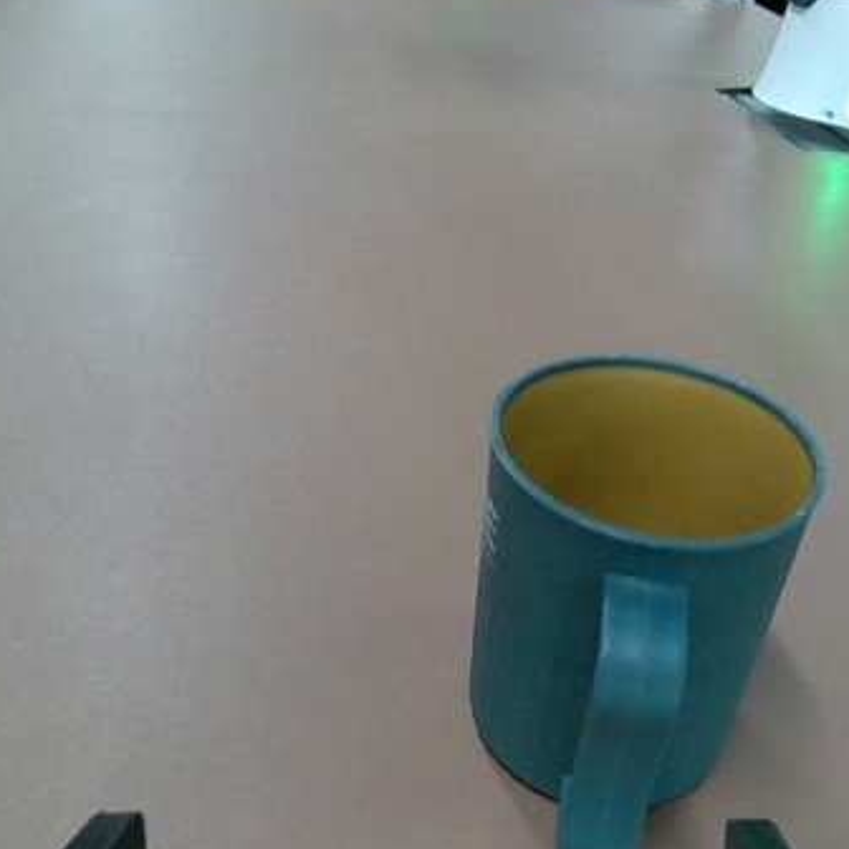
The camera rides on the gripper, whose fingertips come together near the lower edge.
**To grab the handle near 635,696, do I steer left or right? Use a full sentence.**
To line up with the handle near 635,696, the gripper must shift right.

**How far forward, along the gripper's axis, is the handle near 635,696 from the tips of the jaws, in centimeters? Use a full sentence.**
To be level with the handle near 635,696, the gripper must still advance 3.4 cm.

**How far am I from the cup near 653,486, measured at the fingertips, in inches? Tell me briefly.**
The cup near 653,486 lies roughly 5.2 in from the fingertips.

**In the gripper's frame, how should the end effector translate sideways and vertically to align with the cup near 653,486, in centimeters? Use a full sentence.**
It's 5.2 cm to the right and 4.7 cm up in the gripper's frame.

